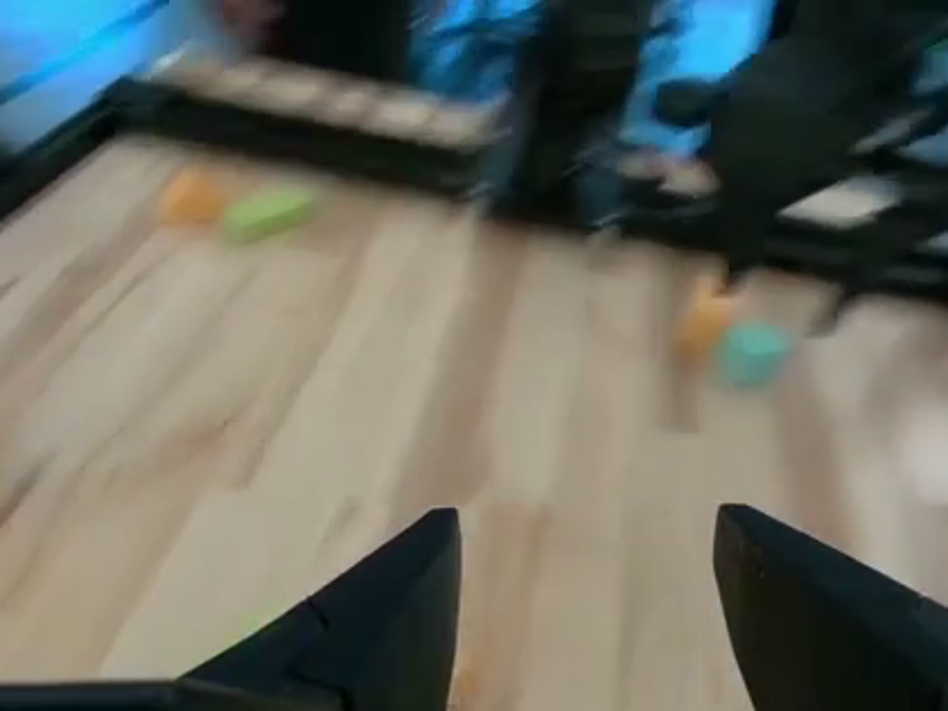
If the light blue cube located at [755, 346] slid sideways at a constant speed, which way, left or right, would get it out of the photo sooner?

right

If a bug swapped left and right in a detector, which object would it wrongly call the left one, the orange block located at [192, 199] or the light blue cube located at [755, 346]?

the light blue cube

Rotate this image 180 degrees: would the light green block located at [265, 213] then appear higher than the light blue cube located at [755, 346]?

no

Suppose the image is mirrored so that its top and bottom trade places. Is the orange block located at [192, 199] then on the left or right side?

left

